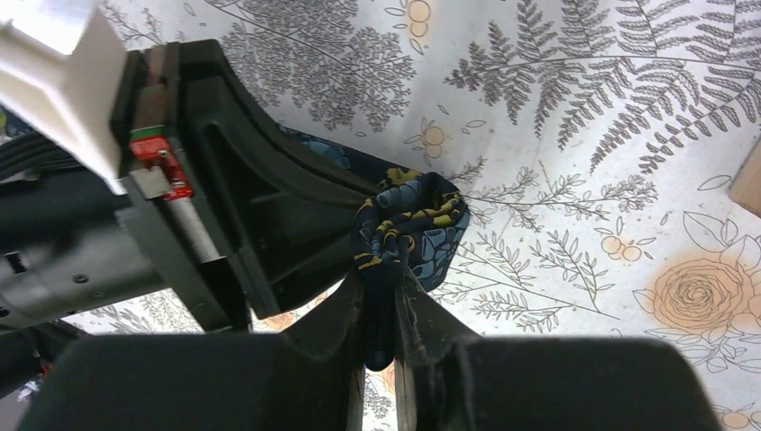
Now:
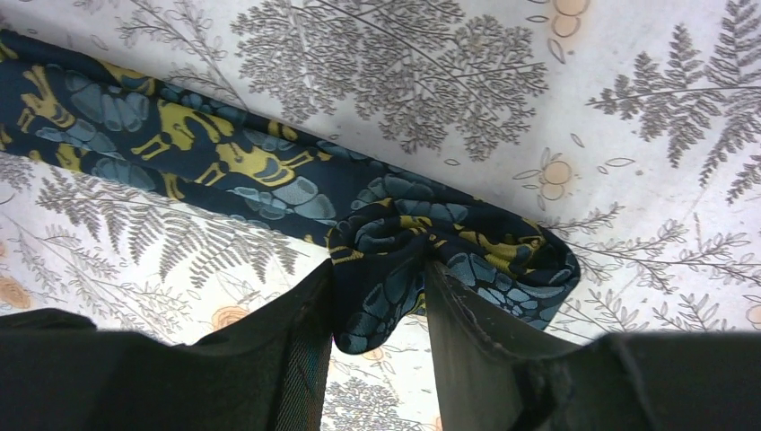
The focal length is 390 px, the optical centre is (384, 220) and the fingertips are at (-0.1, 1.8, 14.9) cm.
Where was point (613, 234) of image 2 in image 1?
[484, 183]
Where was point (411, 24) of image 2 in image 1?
[321, 38]
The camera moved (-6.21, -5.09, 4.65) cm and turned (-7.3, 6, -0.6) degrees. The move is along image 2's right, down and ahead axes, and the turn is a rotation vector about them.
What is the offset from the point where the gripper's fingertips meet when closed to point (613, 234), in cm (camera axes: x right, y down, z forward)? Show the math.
Match in image 1: (484, 183)
Lens distortion: small
Corrected for the turn = (484, 183) rotated by (7.3, -6, 0.6) degrees = (444, 134)
Parallax in x = 444 - 613 = -169 px
Pixels from centre = 444 - 384 = 60 px
Depth = (focal length * move right - pixels from centre * move ahead) / parallax = (390 * (-6.21) - 60 * 4.65) / (-169) = (-2421.9 - 279) / (-169) = -2700.9 / (-169) = 16.0 cm
Right of the camera = (x - centre x) * depth / focal length = (613 - 384) * 16.0 / 390 = 9.4 cm
Down from the camera = (y - centre y) * depth / focal length = (234 - 220) * 16.0 / 390 = 0.6 cm
From the fingertips = (right, down, depth) - fingertips = (9.4, 0.6, 16.0) - (-0.1, 1.8, 14.9) = (9.5, -1.2, 1.1) cm
Would closing now pinch that exact spot? no
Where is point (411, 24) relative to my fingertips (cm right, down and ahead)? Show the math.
Match in image 1: (321, 38)
Lens distortion: small
Corrected for the turn = (321, 38) rotated by (7.3, -6, 0.6) degrees = (274, -33)
Parallax in x = 274 - 411 = -137 px
Pixels from centre = 274 - 384 = -110 px
Depth = (focal length * move right - pixels from centre * move ahead) / parallax = (390 * (-6.21) - (-110) * 4.65) / (-137) = (-2421.9 - (-511.5)) / (-137) = -1910.4 / (-137) = 13.9 cm
Right of the camera = (x - centre x) * depth / focal length = (411 - 384) * 13.9 / 390 = 1.0 cm
Down from the camera = (y - centre y) * depth / focal length = (24 - 220) * 13.9 / 390 = -7.0 cm
From the fingertips = (right, down, depth) - fingertips = (1.0, -7.0, 13.9) - (-0.1, 1.8, 14.9) = (1.1, -8.8, -1.0) cm
Would closing now pinch that exact spot? no
